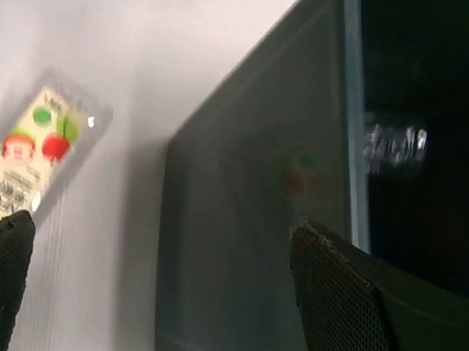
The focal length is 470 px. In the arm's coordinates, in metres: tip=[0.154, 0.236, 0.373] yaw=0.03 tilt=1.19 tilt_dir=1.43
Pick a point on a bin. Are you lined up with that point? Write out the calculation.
Bin: pixel (410, 30)
Going straight down, the gripper lands at: (38, 274)
Offset right in the picture ≈ 0.221 m
Offset up in the picture ≈ 0.169 m
Picture right, in the arm's axes = (cos(yaw), sin(yaw)) = (cos(0.03), sin(0.03)) = (1.000, 0.030)
Picture up, in the arm's axes = (-sin(yaw), cos(yaw)) = (-0.030, 1.000)
Move = offset right * picture right + offset up * picture up = 0.221 * (1.000, 0.030) + 0.169 * (-0.030, 1.000) = (0.216, 0.176) m
Target = tip + move = (0.154, 0.236) + (0.216, 0.176) = (0.370, 0.412) m
Length of the move = sqrt(0.216^2 + 0.176^2) = 0.279 m
Lined up (within 0.02 m)? 0.279 >= 0.02, so no
